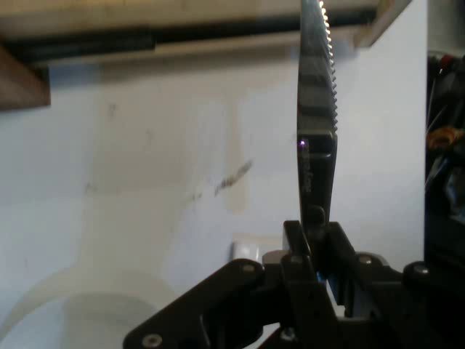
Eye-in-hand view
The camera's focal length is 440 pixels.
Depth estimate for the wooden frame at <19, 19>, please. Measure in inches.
12.2 inches

